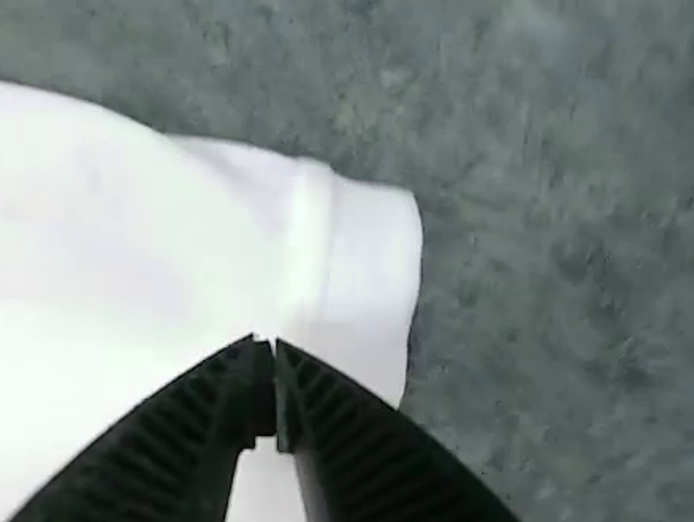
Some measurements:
Prompt: What's the camera-distance offset of point column 465, row 406 beyond point column 154, row 424? Roughly is fine.
Response: Approximately 0.06 m.

Prompt: What's the camera-distance offset of point column 558, row 191 beyond point column 168, row 348? Roughly is fine.
Response: Approximately 0.02 m.

Prompt: Quick one: depth of point column 265, row 216? Roughly is fine.
Response: About 0.15 m.

Prompt: Find the real distance, not the image one, between point column 265, row 216 and point column 297, row 295. Roughly is fine.
Response: Approximately 0.02 m.

Prompt: From where this photo was taken, how far away is point column 240, row 24? Roughly is fine.
Response: It's 0.15 m away.

Prompt: For this image, is point column 297, row 295 less than 0.3 m away from the camera?
Response: yes

Prompt: Tell me how far it is between point column 465, row 406 and point column 154, row 424. Roughly is fine.
Response: ~0.09 m

